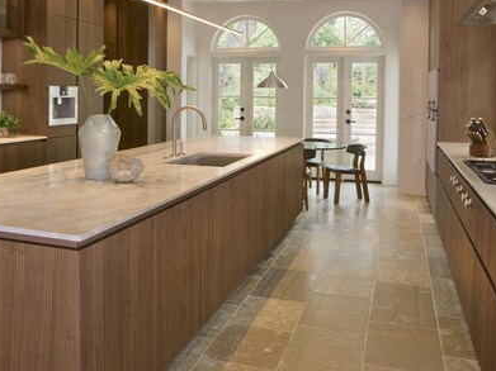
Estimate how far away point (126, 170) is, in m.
2.98
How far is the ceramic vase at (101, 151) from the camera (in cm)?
307.8
